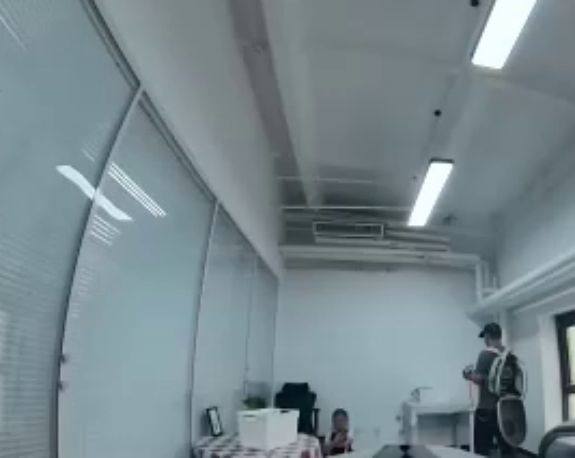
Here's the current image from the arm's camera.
In the depth comparison of pixel (276,31) and pixel (136,319), the closer one is pixel (136,319).
Pixel (296,259) and pixel (276,31) sit about 3.07 metres from each other.
Taking depth into account, pixel (136,319) and pixel (268,306) are 2.46 metres apart.
Of pixel (268,306) and pixel (296,259), the one in front from the camera's view is pixel (268,306).
From pixel (190,91) to pixel (203,342) it is 1.63 metres.
